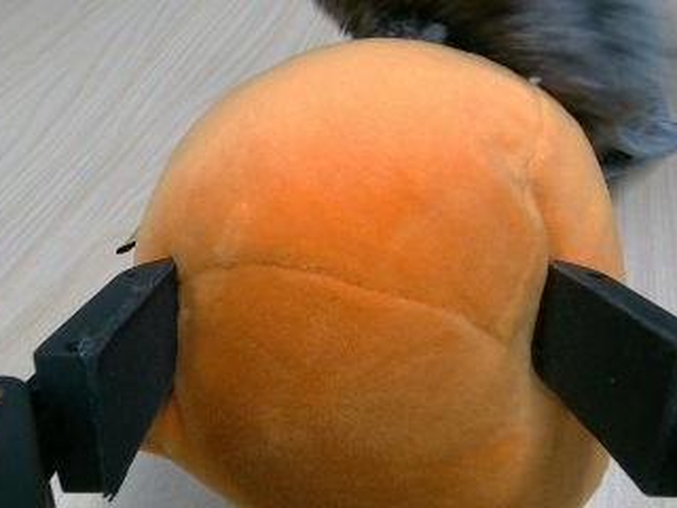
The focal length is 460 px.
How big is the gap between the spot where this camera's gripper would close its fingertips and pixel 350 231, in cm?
3.5

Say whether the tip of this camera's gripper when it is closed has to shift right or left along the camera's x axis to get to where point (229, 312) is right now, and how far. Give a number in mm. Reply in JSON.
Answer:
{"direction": "left", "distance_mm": 24}

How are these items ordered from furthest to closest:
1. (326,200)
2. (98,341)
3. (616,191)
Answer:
1. (616,191)
2. (326,200)
3. (98,341)

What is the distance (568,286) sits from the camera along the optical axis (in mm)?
82

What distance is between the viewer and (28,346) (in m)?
0.17

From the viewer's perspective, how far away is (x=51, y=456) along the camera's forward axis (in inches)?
2.30

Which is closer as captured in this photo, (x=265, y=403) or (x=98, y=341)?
(x=98, y=341)

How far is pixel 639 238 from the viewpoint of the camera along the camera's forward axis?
0.19 m

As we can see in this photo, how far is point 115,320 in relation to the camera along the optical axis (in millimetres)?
65

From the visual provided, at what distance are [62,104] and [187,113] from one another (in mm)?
87

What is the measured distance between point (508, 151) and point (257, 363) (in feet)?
0.20

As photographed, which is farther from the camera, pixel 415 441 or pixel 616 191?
pixel 616 191

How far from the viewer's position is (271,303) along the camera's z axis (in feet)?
0.27

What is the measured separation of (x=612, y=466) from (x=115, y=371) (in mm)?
129

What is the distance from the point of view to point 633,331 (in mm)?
69

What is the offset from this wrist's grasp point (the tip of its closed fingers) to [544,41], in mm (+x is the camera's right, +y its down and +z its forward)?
(59, -73, 30)

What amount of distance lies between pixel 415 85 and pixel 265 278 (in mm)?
46

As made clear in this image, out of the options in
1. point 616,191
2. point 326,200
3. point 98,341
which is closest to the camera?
point 98,341

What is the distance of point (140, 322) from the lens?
0.07 m

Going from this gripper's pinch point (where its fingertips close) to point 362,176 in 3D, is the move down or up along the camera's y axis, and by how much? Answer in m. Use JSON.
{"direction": "up", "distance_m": 0.021}

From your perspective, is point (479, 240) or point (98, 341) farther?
point (479, 240)

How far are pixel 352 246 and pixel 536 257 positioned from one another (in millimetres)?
34

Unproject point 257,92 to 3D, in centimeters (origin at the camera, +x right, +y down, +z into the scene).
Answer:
(-1.6, -3.2, 9.1)

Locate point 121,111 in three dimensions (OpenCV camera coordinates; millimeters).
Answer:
(-130, -86, 268)

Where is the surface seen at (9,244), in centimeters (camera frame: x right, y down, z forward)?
(-15.5, -0.4, 20.8)

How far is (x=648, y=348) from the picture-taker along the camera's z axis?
0.07 metres

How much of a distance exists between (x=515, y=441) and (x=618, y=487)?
0.06 meters
